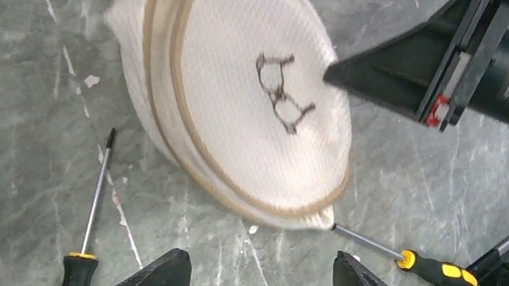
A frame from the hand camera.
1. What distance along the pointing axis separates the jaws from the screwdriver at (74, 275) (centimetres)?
3.7
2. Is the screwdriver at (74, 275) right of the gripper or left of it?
left
